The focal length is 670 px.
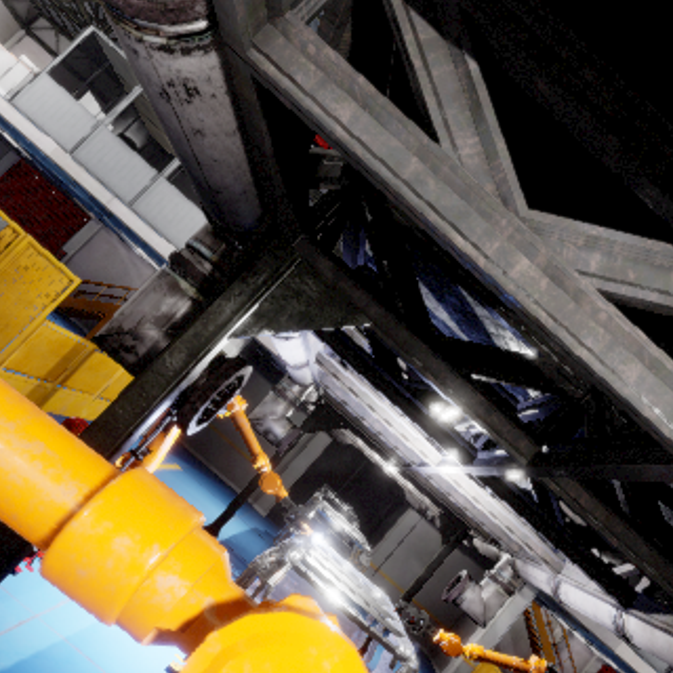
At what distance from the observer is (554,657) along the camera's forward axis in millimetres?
25269

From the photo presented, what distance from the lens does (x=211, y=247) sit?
442 centimetres

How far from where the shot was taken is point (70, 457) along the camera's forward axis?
0.93 meters

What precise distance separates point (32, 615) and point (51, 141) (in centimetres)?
1603

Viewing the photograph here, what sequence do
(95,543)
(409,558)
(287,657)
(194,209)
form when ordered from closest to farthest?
(287,657) → (95,543) → (194,209) → (409,558)

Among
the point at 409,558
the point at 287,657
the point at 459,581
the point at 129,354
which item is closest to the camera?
the point at 287,657

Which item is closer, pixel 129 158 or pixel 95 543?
pixel 95 543

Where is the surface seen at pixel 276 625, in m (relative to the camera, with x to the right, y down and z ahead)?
(-0.07, 0.35, 0.79)

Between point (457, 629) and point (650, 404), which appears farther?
point (457, 629)

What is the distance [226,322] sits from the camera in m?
3.86

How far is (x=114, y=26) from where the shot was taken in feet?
8.01

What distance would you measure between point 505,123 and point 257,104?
1080 millimetres

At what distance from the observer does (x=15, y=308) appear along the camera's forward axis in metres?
10.6

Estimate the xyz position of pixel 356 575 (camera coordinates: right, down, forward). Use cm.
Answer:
(27, 299, 808)

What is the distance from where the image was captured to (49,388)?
12.3 m

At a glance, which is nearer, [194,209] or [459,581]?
[459,581]

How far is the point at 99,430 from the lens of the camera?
374 centimetres

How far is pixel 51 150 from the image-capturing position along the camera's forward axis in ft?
63.6

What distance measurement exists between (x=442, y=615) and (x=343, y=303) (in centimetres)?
1941

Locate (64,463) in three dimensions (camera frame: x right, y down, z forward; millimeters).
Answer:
(-346, 172, 914)

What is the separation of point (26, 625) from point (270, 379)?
54.4 ft

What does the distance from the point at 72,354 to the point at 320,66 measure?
35.4 feet

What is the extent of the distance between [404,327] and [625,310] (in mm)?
1331
